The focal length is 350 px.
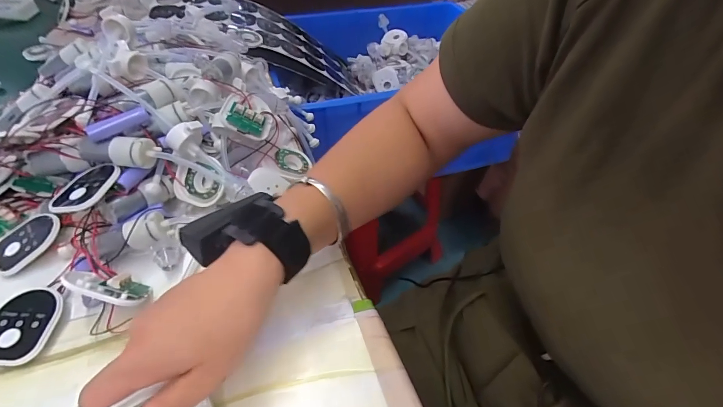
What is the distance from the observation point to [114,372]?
178 mm

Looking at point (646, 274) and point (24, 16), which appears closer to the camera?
point (646, 274)

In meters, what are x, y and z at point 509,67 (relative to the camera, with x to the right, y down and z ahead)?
(0.098, -0.090, 0.235)

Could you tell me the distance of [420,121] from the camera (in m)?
0.288

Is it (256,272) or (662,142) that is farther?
(256,272)

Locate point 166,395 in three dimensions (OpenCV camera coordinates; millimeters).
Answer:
(-103, 101, 187)

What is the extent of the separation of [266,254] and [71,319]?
19.0 cm

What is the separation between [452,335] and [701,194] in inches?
10.19

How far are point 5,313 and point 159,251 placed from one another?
111mm

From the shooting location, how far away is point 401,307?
1.439 ft

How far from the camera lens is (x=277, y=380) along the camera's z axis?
0.252 metres

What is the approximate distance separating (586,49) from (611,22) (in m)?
0.015

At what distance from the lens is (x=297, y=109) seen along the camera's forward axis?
1.811 feet

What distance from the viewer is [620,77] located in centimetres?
17.3

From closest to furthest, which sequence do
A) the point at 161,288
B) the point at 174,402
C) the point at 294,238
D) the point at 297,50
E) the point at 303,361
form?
the point at 174,402
the point at 294,238
the point at 303,361
the point at 161,288
the point at 297,50

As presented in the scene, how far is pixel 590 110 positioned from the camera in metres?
0.187

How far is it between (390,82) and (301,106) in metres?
0.244

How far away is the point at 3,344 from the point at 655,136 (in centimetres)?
43.2

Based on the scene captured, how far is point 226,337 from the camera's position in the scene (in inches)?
7.89

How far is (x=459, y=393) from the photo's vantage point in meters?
0.359

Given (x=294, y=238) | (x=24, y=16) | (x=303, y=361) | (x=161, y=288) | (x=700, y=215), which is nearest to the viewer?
(x=700, y=215)

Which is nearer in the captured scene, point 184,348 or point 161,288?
point 184,348

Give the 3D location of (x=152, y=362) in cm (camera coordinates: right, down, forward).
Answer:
(-10.8, 8.2, 18.3)
